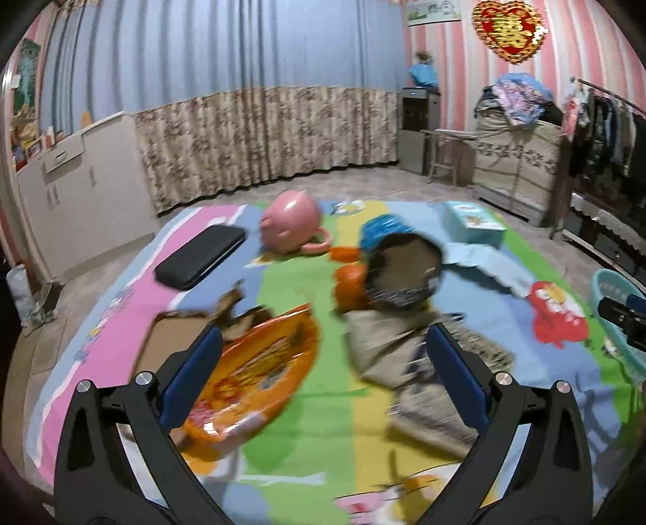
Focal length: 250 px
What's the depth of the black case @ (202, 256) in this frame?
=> Its depth is about 32.3 cm.
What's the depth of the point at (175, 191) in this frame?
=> Its depth is about 189.2 cm.
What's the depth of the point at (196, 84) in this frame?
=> Its depth is about 152.8 cm.
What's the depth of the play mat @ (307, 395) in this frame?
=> Its depth is about 17.1 cm.
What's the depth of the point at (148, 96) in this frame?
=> Its depth is about 134.2 cm.
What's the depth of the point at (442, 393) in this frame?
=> Its depth is about 14.5 cm.
